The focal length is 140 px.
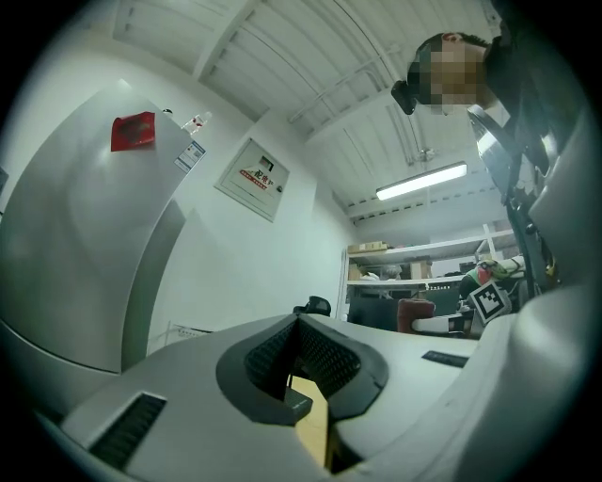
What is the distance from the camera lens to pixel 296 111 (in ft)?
4.272

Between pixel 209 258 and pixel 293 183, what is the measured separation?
983 millimetres

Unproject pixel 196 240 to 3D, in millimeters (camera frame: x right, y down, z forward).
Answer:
(-553, 0, 661)

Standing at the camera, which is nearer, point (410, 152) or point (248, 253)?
point (248, 253)

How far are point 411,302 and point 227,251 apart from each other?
856mm

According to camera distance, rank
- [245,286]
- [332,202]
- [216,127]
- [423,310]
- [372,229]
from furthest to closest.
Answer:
[372,229], [332,202], [216,127], [245,286], [423,310]

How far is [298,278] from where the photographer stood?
1.165 m

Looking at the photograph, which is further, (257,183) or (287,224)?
(287,224)

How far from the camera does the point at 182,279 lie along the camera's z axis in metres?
0.580

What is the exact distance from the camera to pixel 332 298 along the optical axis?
1876 mm

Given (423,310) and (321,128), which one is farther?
(321,128)

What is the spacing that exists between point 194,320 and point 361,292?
2.494m

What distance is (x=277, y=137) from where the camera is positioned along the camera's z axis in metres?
1.230

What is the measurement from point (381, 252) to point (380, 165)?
124.7 centimetres

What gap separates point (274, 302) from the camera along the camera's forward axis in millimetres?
958

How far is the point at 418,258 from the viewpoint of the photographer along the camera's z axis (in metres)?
1.756

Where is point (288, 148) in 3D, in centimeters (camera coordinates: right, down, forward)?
(-11.9, -95.5, 131.7)

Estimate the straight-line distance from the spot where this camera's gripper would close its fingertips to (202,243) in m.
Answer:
0.788

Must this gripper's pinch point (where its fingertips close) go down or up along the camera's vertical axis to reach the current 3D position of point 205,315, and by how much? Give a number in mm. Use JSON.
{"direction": "down", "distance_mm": 350}

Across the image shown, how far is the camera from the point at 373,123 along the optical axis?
1.247m

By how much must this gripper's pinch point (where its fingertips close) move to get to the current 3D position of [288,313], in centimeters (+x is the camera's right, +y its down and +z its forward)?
(-9.7, 51.0, 91.9)

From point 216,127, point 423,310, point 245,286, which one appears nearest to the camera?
point 423,310

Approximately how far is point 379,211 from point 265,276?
2637mm

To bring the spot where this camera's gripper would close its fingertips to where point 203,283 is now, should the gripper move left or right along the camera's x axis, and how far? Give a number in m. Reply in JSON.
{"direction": "left", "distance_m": 0.520}

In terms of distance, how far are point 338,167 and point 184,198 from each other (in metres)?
1.940

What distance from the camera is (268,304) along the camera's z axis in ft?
3.019

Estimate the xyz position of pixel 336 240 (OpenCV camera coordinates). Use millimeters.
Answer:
(567, 1, 2171)
